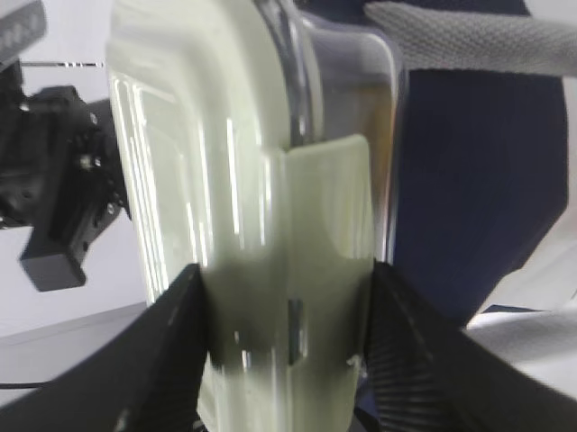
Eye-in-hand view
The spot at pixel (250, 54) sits 7.9 cm from the camera.
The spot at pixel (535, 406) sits 6.0 cm from the camera.
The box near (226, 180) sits 8.5 cm from the camera.
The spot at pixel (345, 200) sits 8.5 cm from the camera.
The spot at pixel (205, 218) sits 9.4 cm from the camera.
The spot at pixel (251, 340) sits 9.8 cm from the camera.
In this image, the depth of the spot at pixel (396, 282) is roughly 10.2 cm.
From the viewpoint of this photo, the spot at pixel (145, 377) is 6.9 cm away.
